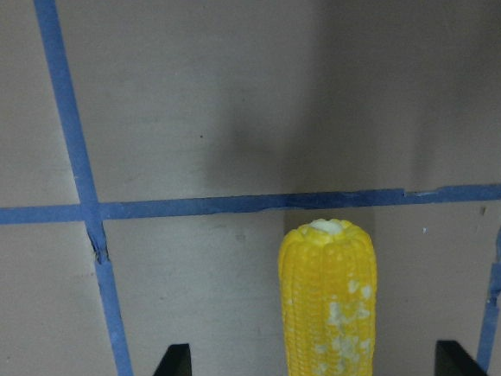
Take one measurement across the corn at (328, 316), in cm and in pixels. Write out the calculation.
Actual size: about 4.7 cm
Edge pixels: (282, 316), (374, 316)
Size in pixels = 374 - 282 = 92 px
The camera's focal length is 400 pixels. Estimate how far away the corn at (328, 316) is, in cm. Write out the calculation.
Distance = focal length * actual size / size in pixels = 400 * 4.7 / 92 = 20.4 cm
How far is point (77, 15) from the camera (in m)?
0.19
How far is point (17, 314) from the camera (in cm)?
24.1
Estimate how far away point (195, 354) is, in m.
0.26
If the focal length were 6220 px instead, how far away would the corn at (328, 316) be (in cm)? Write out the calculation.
Distance = focal length * actual size / size in pixels = 6220 * 4.7 / 92 = 317.8 cm
